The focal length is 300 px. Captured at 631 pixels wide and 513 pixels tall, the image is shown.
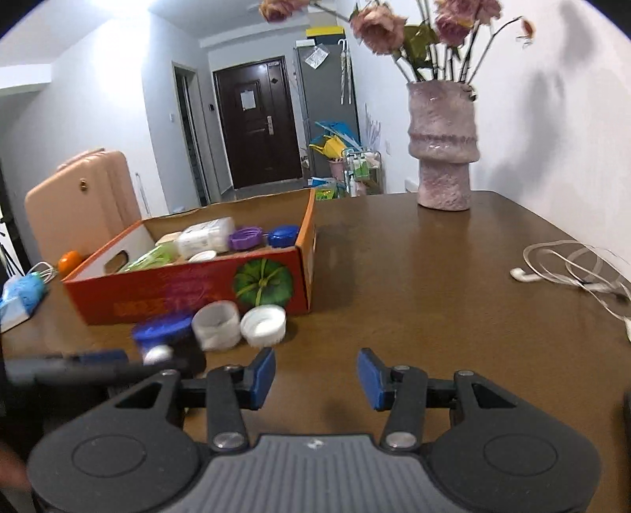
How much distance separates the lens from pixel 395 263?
0.35 meters

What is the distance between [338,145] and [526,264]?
2.44 meters

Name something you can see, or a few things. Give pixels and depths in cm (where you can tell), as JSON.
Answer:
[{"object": "blue tissue pack", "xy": [24, 294]}, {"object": "pink vase", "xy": [444, 154], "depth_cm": 42.9}, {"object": "blue lid", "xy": [162, 332], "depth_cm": 23.1}, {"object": "red cardboard box", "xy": [189, 292], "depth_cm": 27.4}, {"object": "white cap", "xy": [263, 326], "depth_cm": 25.1}, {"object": "white tape roll", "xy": [217, 326], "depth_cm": 25.6}]

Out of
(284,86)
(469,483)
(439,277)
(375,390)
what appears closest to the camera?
(469,483)

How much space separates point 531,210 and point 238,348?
1.984ft

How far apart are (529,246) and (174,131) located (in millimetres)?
3468

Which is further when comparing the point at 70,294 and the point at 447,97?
the point at 447,97

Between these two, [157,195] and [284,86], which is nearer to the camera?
[157,195]

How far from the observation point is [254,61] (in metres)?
3.56

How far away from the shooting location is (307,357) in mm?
237

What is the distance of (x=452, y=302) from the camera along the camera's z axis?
27.0cm

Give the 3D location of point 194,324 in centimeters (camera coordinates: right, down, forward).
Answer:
(-11.2, 3.9, 25.1)

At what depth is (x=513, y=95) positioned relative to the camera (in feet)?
1.38

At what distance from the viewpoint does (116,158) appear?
1.714ft

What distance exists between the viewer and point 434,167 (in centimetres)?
46.4

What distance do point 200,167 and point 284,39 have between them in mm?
2465

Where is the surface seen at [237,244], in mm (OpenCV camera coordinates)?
(-118, -57, 427)

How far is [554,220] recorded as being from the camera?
1.353ft
